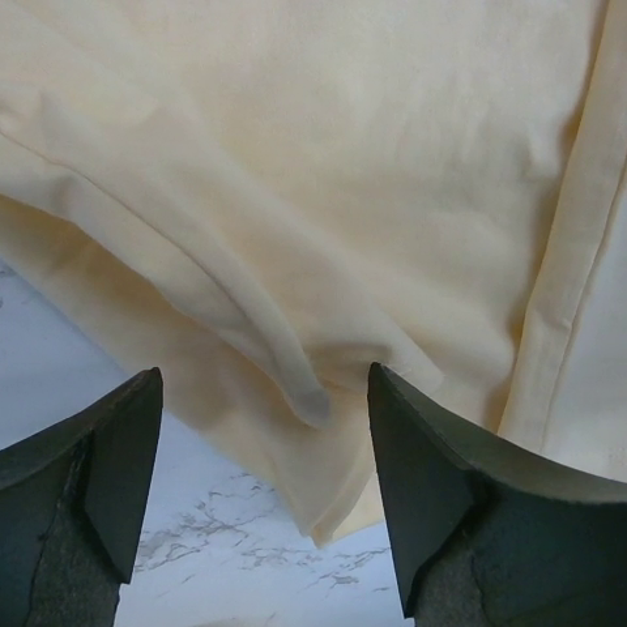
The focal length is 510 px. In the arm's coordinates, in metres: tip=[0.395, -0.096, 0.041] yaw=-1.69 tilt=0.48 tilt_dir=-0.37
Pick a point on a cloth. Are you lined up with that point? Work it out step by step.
Cloth: at (274, 196)
Where the gripper would land: (262, 378)
Offset right in the image ≈ 0.007 m
Offset up in the image ≈ 0.047 m
Image right, in the arm's axes = (cos(yaw), sin(yaw)) = (cos(-1.69), sin(-1.69)) = (-0.119, -0.993)
Image up, in the arm's axes = (-sin(yaw), cos(yaw)) = (0.993, -0.119)
Move = offset right · image right + offset up · image up = 0.007 · (-0.119, -0.993) + 0.047 · (0.993, -0.119) = (0.046, -0.013) m
New position = tip + move = (0.395, -0.096) + (0.046, -0.013) = (0.441, -0.109) m
Distance to move = √(0.046² + (-0.013)²) = 0.048 m
Lined up (within 0.02 m)? 0.048 ≥ 0.02, so no
